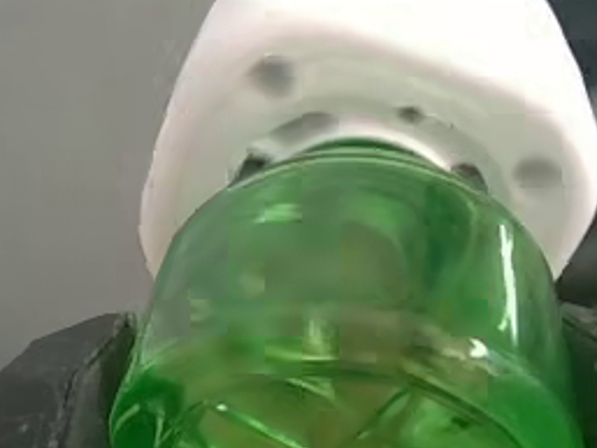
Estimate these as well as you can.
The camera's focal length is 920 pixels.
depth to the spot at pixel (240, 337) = 0.075 metres
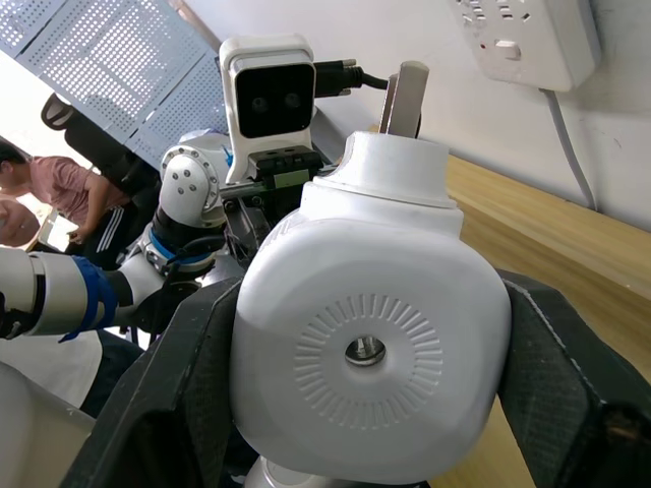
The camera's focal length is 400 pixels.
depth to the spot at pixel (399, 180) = 0.080 metres
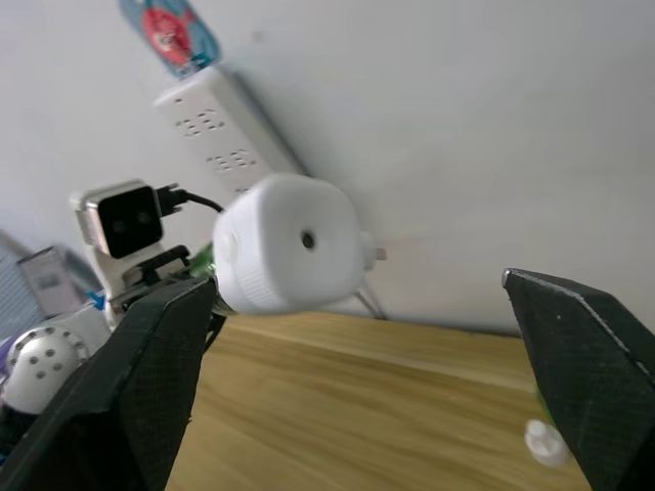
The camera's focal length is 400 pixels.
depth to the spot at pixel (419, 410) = 0.417 metres
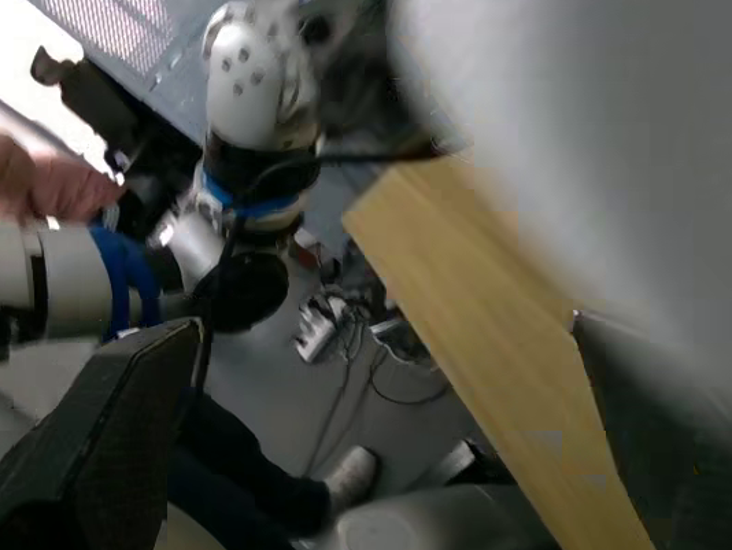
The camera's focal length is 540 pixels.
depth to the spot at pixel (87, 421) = 0.065 metres
